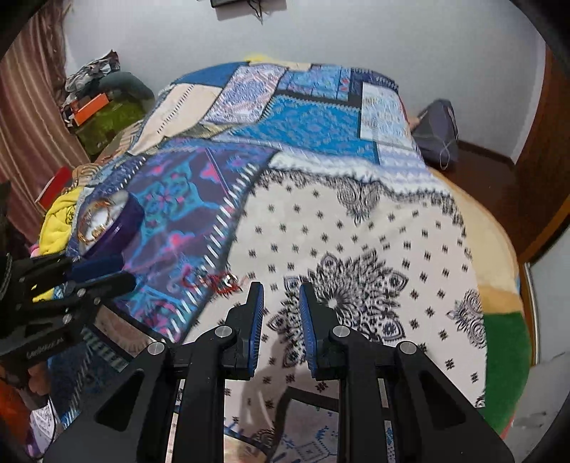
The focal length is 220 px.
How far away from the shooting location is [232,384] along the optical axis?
0.431ft

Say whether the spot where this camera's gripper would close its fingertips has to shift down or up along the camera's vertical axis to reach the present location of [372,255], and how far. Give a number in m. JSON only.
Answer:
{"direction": "up", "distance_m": 0.021}

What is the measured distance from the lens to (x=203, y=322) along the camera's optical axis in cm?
16.4

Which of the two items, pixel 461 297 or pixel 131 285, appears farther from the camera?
pixel 131 285

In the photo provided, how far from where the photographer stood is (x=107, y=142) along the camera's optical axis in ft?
3.702

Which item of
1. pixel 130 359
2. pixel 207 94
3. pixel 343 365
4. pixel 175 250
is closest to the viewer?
pixel 343 365

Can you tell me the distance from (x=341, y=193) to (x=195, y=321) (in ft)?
0.583

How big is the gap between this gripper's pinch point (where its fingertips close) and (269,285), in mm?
57

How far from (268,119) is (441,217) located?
426mm

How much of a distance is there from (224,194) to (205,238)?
1.94 inches

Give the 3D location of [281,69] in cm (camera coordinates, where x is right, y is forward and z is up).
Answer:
(1.3, 53.5, 51.0)

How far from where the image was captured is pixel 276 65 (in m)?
0.545

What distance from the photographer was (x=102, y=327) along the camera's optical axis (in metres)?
0.154

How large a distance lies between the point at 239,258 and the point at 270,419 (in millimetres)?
137

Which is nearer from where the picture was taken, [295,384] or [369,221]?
[295,384]

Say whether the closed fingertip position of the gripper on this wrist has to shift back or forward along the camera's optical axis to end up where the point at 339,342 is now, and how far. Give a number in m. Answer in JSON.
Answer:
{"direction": "back", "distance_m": 0.060}

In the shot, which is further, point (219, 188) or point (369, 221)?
point (219, 188)

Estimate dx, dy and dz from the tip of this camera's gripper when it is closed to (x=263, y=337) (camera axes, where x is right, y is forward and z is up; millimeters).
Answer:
(-12, 28, -42)

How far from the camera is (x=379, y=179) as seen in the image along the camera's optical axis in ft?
0.698

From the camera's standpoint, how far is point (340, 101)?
466 millimetres

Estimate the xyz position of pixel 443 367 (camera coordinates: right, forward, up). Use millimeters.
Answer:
(91, 78, -72)

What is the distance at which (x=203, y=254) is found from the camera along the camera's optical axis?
0.202 m

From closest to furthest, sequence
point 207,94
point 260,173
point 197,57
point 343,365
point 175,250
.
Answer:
point 343,365 < point 175,250 < point 260,173 < point 207,94 < point 197,57

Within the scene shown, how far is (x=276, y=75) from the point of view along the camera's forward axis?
1.693 feet

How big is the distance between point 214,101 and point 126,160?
34.9 centimetres

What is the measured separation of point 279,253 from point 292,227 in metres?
0.026

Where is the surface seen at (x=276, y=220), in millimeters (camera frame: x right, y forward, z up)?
(-1, 203, 13)
